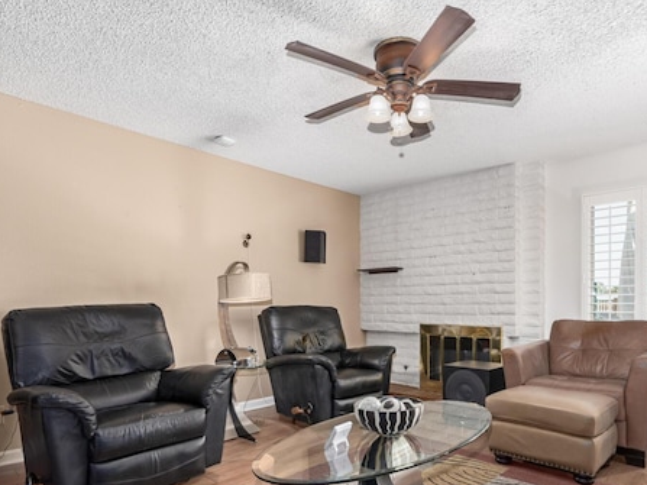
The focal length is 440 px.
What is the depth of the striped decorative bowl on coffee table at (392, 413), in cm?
194.0
